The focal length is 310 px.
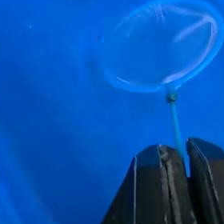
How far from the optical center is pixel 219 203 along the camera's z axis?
0.195 ft

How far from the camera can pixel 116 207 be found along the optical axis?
65mm

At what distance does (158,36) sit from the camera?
181 mm

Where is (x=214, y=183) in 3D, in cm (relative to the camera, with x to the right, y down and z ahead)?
(2.2, 1.5, 6.4)

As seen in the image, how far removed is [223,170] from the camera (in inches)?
2.65

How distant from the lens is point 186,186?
0.067m

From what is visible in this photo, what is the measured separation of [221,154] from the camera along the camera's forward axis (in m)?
0.073

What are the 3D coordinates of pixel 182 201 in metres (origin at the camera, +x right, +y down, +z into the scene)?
(0.015, 0.019, 0.063)

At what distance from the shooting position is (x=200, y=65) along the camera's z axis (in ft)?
0.583

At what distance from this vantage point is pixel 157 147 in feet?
0.267

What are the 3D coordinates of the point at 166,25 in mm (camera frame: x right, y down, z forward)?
(32, -51, 183)

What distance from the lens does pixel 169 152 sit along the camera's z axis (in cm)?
7.9

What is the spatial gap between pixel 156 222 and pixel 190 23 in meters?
0.151
